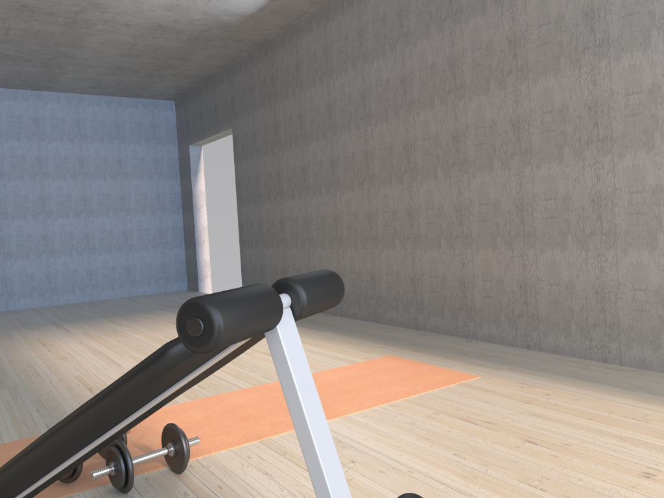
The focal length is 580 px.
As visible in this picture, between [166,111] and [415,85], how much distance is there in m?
5.14

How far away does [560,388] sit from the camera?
274cm

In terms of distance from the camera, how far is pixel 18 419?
8.97 ft

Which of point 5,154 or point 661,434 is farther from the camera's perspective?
point 5,154

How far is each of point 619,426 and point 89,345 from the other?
379cm

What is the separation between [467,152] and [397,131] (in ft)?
2.42

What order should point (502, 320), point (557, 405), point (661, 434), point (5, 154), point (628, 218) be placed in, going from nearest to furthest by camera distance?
point (661, 434) < point (557, 405) < point (628, 218) < point (502, 320) < point (5, 154)

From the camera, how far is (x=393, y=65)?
4.39m

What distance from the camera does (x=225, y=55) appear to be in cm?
633

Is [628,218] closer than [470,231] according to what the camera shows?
Yes

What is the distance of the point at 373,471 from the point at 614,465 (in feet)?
2.58

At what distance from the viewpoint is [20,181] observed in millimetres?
7257

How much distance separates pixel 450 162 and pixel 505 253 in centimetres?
76

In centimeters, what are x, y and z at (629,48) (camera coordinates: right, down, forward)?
(151, -101, 291)

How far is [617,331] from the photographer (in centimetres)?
307

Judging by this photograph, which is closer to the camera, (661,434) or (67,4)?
(661,434)

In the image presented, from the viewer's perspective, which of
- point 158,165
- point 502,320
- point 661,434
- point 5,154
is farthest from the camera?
point 158,165

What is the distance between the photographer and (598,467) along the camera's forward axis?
6.14 feet

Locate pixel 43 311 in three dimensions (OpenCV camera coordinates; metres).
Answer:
(-3.45, 0.75, 6.89)

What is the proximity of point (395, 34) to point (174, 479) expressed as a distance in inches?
139

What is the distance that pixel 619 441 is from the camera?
2.08 metres

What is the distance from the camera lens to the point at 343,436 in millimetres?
2282

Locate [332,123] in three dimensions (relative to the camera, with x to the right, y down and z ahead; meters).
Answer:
(0.01, -1.11, 5.11)
